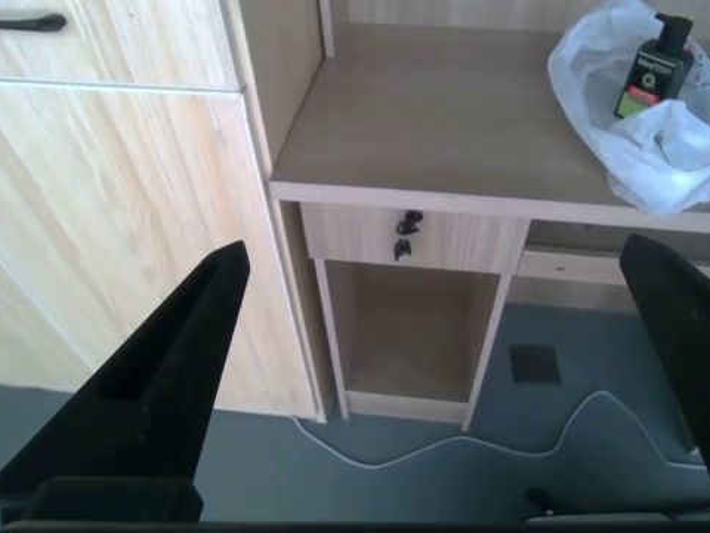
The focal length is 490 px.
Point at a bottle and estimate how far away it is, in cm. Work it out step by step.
Location: (661, 65)
Opposite edges: (635, 59), (683, 83)
Apparent size = √((683 − 635)² + (83 − 59)²) = 54 px
Physical size ≈ 6.2 cm
Depth = focal length × physical size / apparent size = 490 × 6.2 / 54 = 56.3 cm
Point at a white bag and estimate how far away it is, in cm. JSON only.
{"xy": [661, 148], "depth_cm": 48.9}
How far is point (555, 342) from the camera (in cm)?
114.4
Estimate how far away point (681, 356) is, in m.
0.103
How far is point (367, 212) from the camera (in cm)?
58.2
